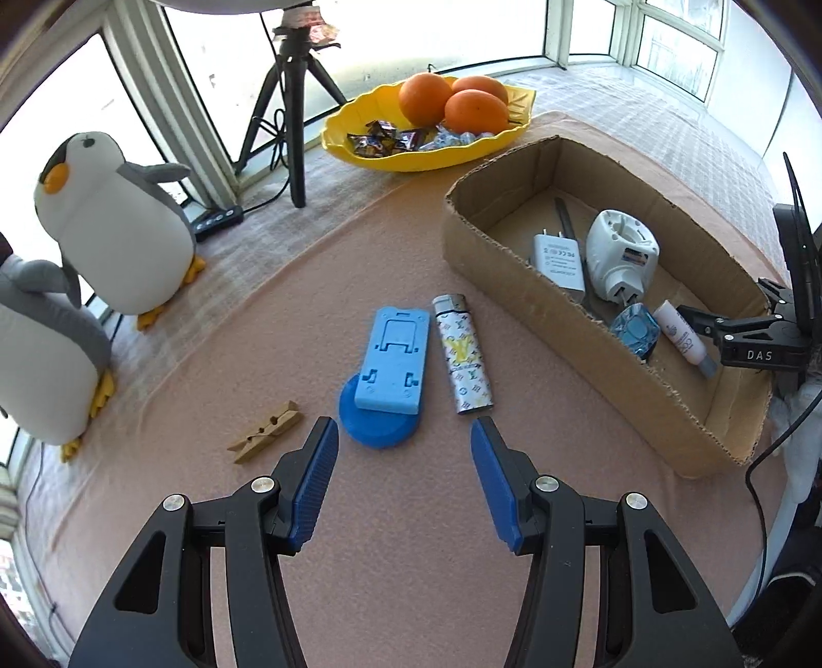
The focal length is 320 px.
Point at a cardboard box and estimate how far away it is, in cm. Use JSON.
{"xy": [514, 278], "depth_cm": 17.0}
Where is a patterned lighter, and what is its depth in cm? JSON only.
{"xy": [463, 355], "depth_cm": 19.2}
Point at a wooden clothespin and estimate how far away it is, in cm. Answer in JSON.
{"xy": [265, 432], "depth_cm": 18.1}
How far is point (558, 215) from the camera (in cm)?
24.7
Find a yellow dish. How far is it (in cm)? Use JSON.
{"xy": [360, 149], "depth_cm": 26.5}
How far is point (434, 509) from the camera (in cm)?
16.3
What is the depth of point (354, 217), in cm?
27.3
